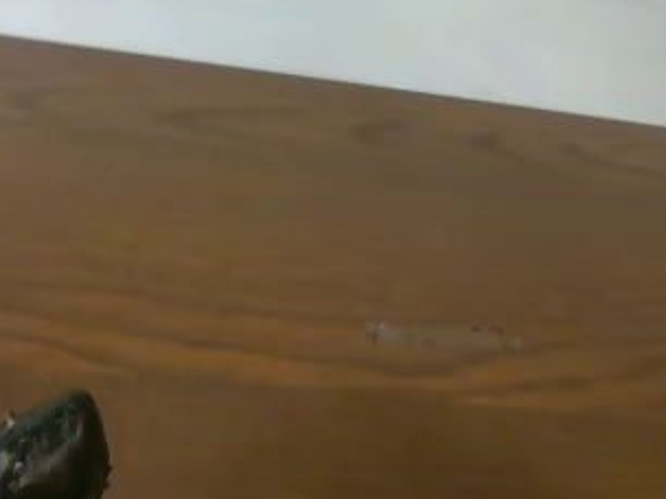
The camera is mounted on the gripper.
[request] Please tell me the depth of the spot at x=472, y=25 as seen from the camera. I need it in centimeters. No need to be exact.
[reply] approximately 56cm
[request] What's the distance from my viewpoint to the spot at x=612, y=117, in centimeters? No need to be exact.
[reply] approximately 59cm
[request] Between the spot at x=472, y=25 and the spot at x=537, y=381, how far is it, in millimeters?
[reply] approximately 334mm
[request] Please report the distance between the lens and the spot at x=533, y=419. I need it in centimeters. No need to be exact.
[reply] approximately 32cm
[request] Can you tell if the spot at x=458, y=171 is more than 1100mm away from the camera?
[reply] no
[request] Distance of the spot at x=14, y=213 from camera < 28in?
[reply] yes
